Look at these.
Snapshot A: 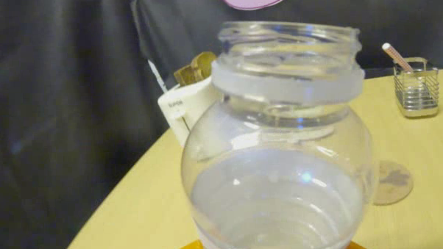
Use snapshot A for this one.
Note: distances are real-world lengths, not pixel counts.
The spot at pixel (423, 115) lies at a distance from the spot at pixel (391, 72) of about 14.2 in.
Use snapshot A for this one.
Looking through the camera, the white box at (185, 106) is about 15.7 in away.
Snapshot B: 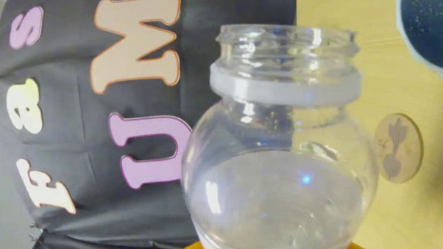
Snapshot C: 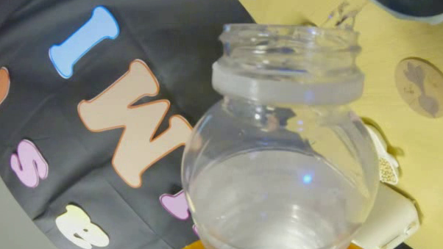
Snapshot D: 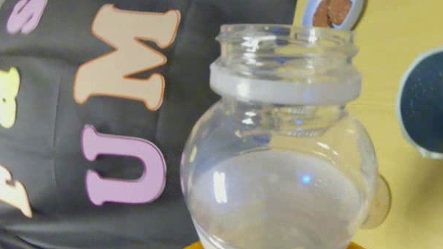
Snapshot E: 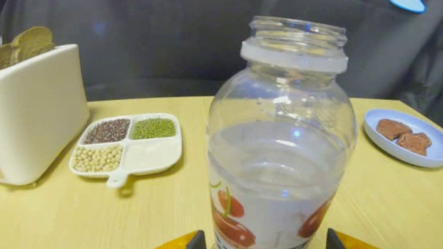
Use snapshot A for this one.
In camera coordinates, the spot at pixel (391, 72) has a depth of 23.6 in.
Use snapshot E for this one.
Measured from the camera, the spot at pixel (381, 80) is 25.8 in away.
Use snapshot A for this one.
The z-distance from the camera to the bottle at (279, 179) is 2.5 in.
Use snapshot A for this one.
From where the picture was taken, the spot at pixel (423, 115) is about 12.8 in away.
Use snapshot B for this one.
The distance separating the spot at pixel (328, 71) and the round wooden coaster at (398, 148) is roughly 8.6 in.
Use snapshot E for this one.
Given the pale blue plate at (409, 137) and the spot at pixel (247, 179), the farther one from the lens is the pale blue plate at (409, 137).
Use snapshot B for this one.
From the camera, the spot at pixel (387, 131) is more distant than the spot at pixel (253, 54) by 6.4 in.
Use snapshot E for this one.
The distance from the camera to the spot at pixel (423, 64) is 24.5 in.
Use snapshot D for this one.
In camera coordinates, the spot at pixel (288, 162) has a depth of 2.5 in.
